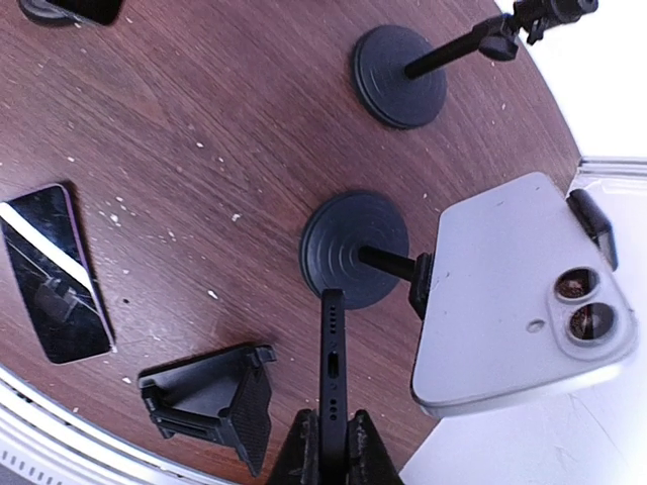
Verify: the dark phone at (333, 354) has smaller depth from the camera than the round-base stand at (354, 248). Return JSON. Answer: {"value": true}
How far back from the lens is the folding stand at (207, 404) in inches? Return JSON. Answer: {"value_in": 11.0}
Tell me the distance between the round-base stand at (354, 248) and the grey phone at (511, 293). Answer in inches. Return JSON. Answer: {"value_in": 8.2}
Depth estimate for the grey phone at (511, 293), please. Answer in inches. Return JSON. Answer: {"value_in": 4.0}
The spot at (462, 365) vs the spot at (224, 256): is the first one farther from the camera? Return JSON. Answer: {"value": false}
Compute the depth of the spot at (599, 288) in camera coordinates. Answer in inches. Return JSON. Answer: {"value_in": 3.1}
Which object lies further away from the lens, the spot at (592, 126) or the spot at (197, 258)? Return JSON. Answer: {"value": "spot at (592, 126)"}
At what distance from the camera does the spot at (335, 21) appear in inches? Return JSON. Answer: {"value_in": 11.3}
